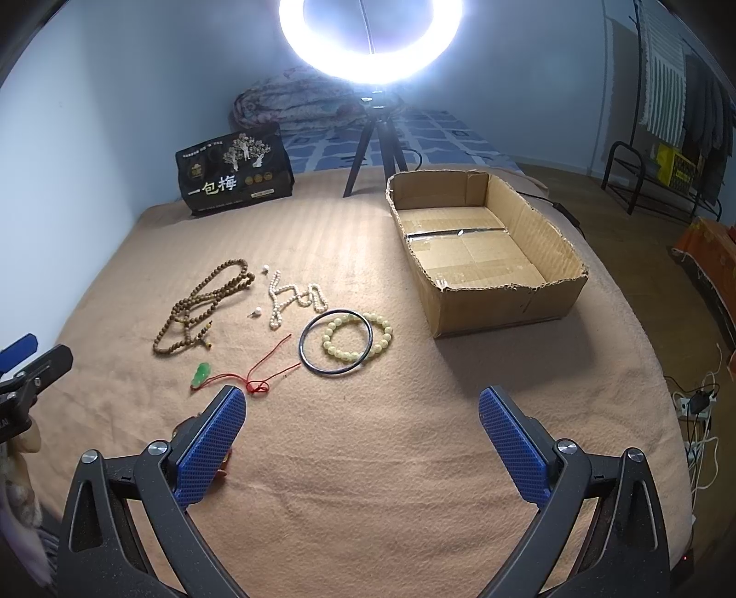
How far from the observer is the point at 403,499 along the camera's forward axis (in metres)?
0.166

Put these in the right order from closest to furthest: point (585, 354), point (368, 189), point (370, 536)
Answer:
point (370, 536), point (585, 354), point (368, 189)

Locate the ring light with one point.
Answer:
(370, 41)

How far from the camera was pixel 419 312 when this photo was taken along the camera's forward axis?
0.923 feet

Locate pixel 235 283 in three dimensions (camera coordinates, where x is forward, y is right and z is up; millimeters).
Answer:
(340, -164, 30)

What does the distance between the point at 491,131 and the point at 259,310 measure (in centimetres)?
173.6

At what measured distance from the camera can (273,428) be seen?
0.213 m

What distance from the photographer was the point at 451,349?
9.77 inches

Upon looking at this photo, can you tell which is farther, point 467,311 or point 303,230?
point 303,230

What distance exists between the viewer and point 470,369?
0.232m

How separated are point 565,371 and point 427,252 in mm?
211

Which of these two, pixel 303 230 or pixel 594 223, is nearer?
pixel 303 230

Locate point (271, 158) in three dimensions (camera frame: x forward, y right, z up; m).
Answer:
(0.465, -0.173, 0.280)

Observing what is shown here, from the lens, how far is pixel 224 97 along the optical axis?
853 mm

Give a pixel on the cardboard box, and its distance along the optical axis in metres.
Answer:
(497, 299), 0.210 metres

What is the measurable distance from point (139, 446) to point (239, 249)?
0.313 meters

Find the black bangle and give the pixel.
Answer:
[335, 343]

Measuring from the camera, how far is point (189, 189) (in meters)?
0.467

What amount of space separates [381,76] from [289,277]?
322 millimetres

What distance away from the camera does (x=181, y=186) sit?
459 millimetres
